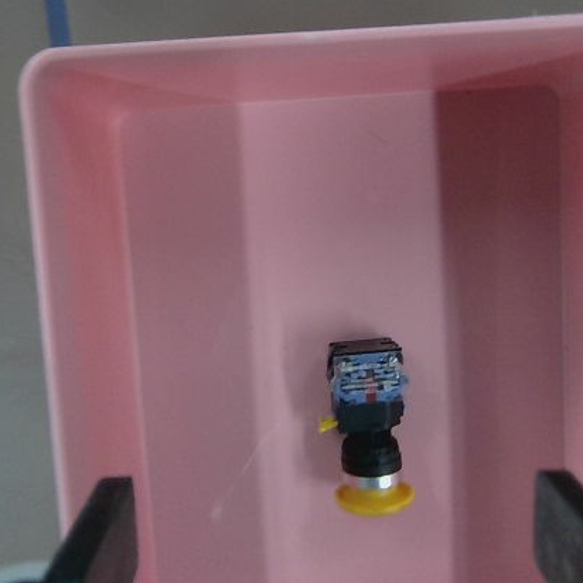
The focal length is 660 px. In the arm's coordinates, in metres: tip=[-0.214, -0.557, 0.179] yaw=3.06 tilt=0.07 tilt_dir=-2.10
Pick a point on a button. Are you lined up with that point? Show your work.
Button: pixel (372, 428)
Going straight down, the gripper lands at: (298, 353)
Offset right in the picture ~ 0.033 m
Offset up in the picture ~ -0.030 m
Picture right, in the arm's axes = (cos(yaw), sin(yaw)) = (cos(3.06), sin(3.06)) = (-0.997, 0.082)
Picture up, in the arm's axes = (-sin(yaw), cos(yaw)) = (-0.082, -0.997)
Move = offset right * picture right + offset up * picture up = 0.033 * (-0.997, 0.082) + (-0.030) * (-0.082, -0.997) = (-0.030, 0.033) m
New position = tip + move = (-0.214, -0.557) + (-0.030, 0.033) = (-0.244, -0.524) m
Length of the move = sqrt((-0.030)**2 + 0.033**2) = 0.045 m
Lined up (within 0.02 m)? 0.045 >= 0.02, so no
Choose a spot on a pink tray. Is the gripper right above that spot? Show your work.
Pink tray: pixel (81, 263)
Going straight down, the gripper lands at: (298, 353)
Offset right in the picture ~ -0.089 m
Offset up in the picture ~ 0.051 m
Picture right, in the arm's axes = (cos(yaw), sin(yaw)) = (cos(3.06), sin(3.06)) = (-0.997, 0.082)
Picture up, in the arm's axes = (-sin(yaw), cos(yaw)) = (-0.082, -0.997)
Move = offset right * picture right + offset up * picture up = -0.089 * (-0.997, 0.082) + 0.051 * (-0.082, -0.997) = (0.085, -0.058) m
New position = tip + move = (-0.214, -0.557) + (0.085, -0.058) = (-0.129, -0.615) m
Length of the move = sqrt(0.085**2 + (-0.058)**2) = 0.103 m
Lined up (within 0.02 m)? 0.103 >= 0.02, so no
